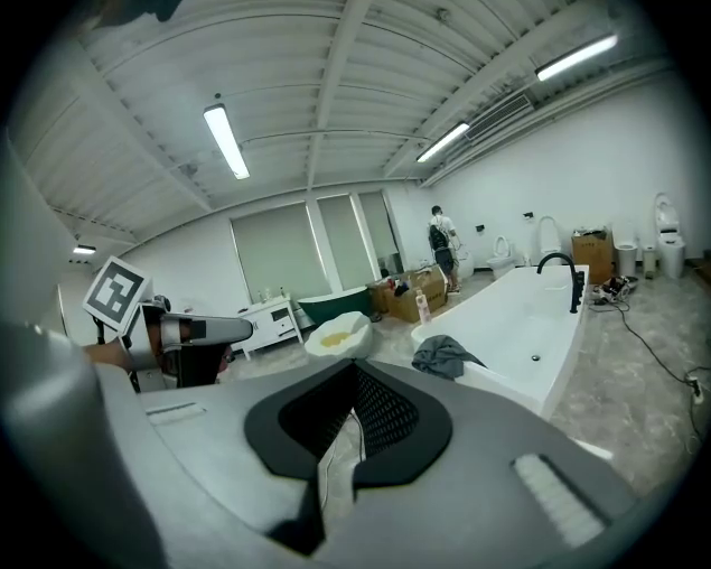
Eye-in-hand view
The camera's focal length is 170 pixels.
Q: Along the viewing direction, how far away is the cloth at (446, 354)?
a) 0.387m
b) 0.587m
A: b
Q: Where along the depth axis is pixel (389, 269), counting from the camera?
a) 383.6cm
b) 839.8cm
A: a
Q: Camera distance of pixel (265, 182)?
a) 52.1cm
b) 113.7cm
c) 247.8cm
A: c
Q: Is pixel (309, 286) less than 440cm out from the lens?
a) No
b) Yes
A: b
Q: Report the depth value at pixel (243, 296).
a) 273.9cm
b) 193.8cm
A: a
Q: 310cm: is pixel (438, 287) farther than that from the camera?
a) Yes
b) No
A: b
